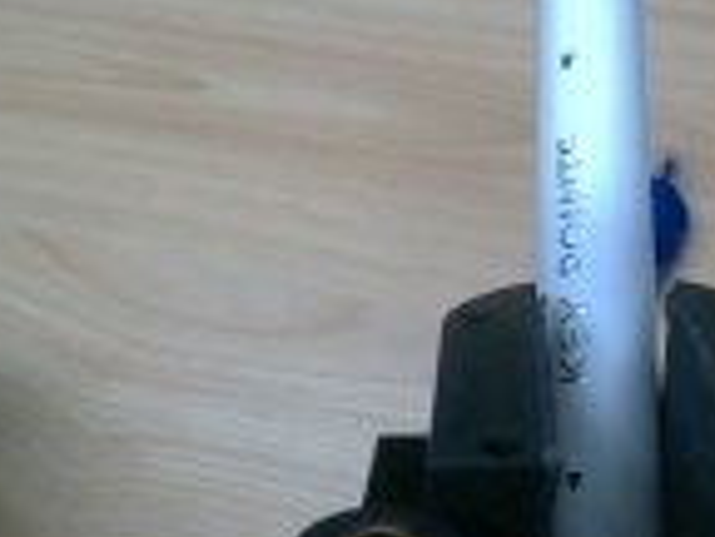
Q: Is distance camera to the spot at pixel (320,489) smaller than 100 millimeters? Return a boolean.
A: false
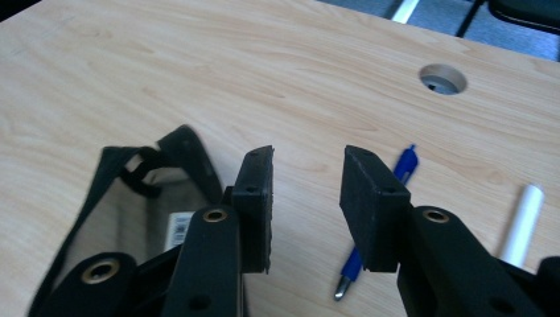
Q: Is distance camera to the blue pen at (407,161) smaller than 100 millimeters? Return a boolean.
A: false
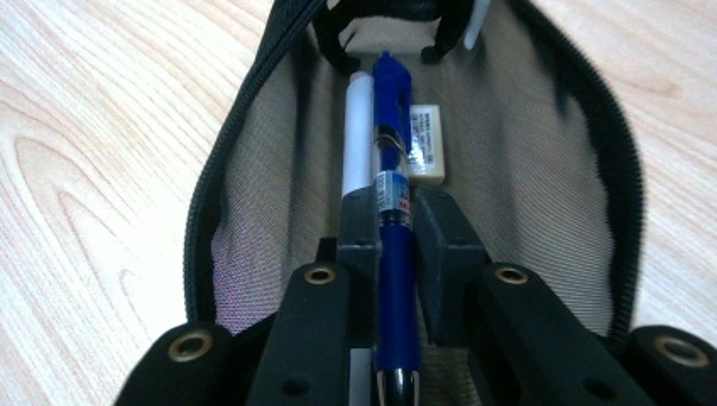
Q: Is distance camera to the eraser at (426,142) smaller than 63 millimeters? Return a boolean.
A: false
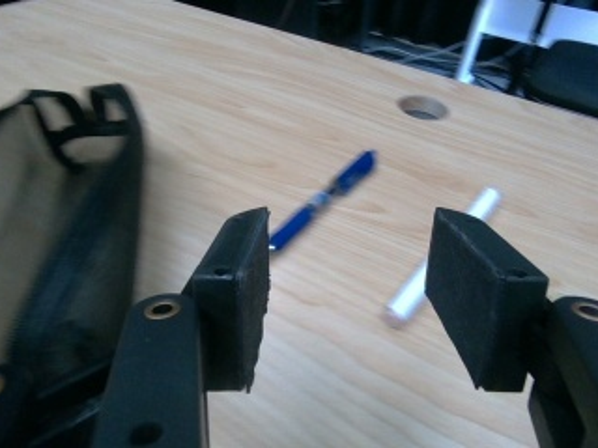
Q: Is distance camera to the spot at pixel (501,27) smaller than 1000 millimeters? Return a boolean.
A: false
